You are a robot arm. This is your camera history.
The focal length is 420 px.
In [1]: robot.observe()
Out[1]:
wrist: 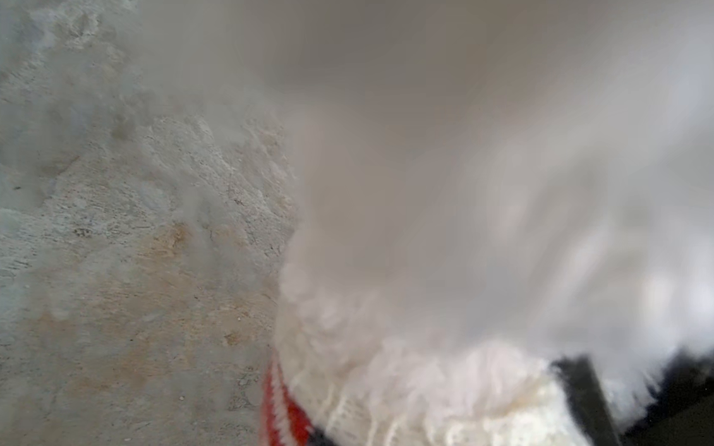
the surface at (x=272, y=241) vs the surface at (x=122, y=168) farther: the surface at (x=272, y=241)
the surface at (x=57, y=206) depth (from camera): 0.22 metres
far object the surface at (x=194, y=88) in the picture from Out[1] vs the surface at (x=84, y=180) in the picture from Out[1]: the surface at (x=194, y=88) in the picture from Out[1]
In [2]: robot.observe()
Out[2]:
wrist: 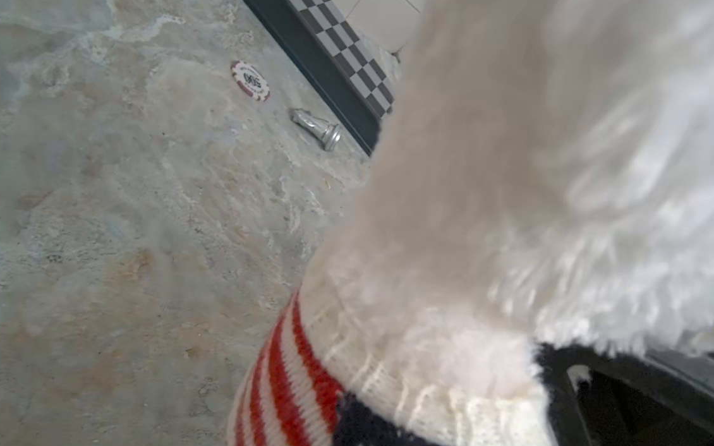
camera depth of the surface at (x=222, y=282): 0.31 metres
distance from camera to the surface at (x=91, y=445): 0.21 metres
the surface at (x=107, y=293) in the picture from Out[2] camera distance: 0.26 metres
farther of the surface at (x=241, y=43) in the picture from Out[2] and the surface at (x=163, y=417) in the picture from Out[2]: the surface at (x=241, y=43) in the picture from Out[2]
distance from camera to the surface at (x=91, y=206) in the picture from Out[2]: 0.28 metres
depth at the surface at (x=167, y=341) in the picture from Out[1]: 0.22 metres
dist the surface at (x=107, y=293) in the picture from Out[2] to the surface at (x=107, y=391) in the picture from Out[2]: 0.05 metres
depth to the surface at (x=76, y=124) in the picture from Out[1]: 0.25 metres
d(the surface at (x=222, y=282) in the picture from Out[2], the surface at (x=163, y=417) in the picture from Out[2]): 0.10 metres
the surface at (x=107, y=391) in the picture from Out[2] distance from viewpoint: 0.23 metres
